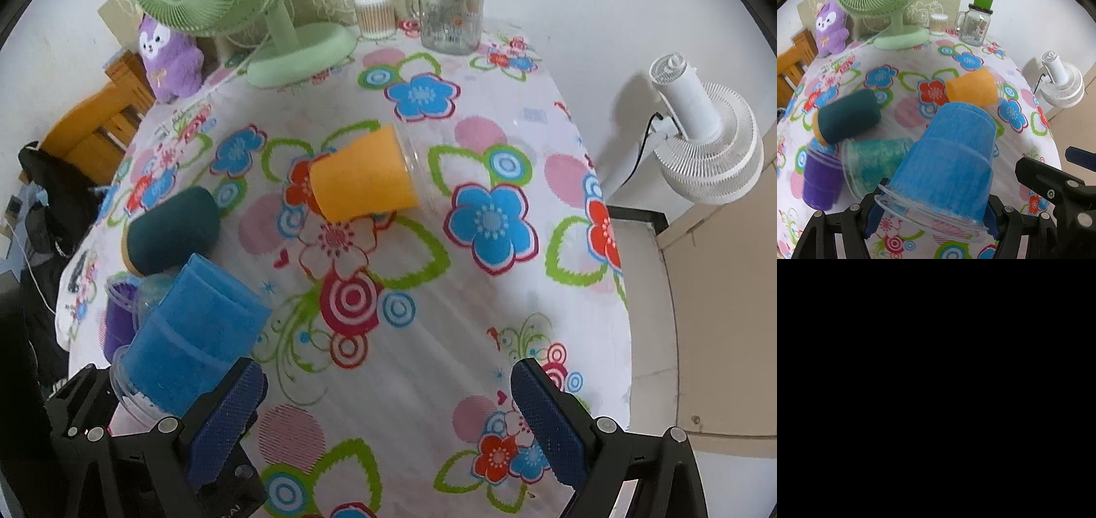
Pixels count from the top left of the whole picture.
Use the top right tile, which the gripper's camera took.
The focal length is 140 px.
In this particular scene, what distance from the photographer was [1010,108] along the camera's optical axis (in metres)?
0.26

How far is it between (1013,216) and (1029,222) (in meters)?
0.01

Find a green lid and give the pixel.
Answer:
[983, 1]

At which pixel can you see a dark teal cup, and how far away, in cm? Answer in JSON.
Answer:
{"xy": [847, 118], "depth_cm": 16.5}

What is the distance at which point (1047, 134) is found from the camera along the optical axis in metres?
0.25

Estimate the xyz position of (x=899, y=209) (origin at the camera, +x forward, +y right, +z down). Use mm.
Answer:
(61, -20, 42)

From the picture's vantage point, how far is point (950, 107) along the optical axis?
95mm

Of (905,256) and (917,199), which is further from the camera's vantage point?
(905,256)

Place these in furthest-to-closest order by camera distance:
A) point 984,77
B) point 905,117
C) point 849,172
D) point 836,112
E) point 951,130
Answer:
point 905,117, point 984,77, point 836,112, point 849,172, point 951,130

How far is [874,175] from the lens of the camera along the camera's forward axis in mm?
122

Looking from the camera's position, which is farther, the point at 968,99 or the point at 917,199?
the point at 968,99

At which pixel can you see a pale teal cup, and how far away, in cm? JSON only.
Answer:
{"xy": [876, 163], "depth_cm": 12.5}

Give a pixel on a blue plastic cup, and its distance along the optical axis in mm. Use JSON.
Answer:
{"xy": [947, 158], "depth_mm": 68}

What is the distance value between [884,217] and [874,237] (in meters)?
0.04

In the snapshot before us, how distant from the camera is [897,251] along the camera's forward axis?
0.417 feet

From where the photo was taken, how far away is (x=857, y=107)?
6.75 inches

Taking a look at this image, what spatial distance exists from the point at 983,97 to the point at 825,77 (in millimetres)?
397

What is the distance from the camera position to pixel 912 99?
0.24m

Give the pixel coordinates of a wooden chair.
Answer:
(780, 74)

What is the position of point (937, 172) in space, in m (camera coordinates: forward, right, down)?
(0.063, 0.001, 0.021)

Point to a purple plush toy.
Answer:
(830,29)

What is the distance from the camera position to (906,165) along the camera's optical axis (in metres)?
0.07

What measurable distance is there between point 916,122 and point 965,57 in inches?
9.62
